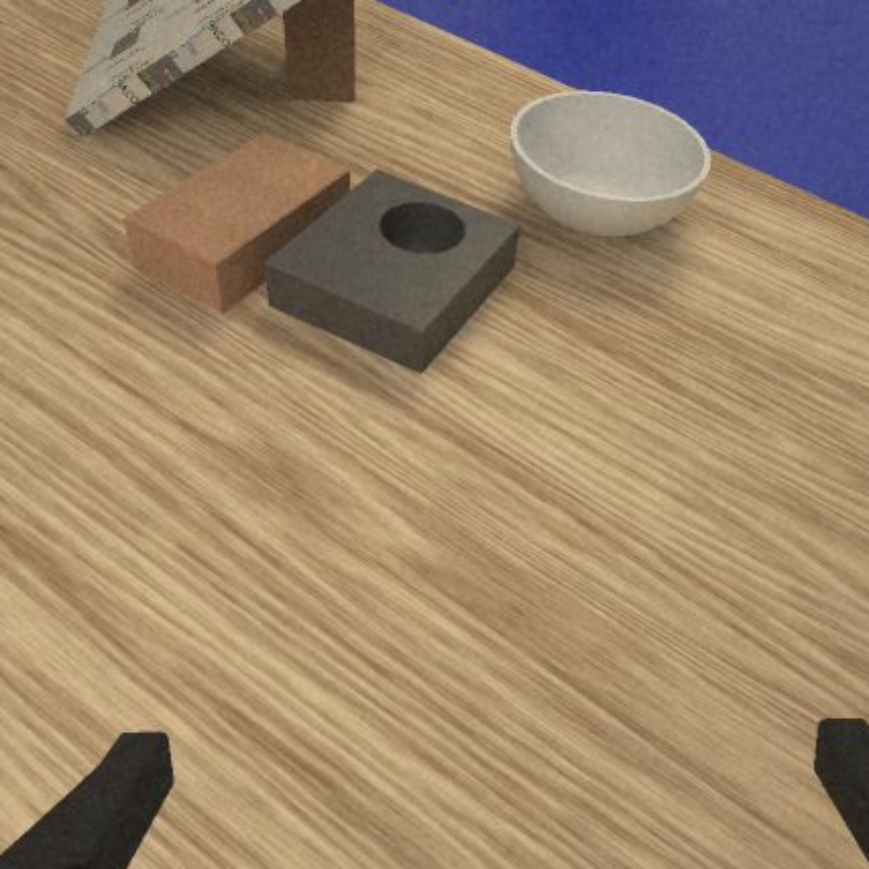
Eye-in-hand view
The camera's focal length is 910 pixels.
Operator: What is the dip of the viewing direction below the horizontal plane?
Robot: 47°
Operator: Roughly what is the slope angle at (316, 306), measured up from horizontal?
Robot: 90°
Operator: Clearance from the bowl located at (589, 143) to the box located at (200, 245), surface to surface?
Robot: 7.5cm
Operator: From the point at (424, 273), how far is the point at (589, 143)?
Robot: 15.0cm
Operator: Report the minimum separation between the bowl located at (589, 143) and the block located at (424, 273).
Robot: 2.2cm
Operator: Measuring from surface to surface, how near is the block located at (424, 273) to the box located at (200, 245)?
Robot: 0.6cm
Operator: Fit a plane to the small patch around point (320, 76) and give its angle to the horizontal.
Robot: 90°
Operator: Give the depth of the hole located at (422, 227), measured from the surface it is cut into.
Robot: 1.5cm
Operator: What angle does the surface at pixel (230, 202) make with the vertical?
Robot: 90°
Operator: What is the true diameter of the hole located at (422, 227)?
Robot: 3.7cm
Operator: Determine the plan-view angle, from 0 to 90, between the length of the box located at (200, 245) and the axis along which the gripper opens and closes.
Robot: 58°
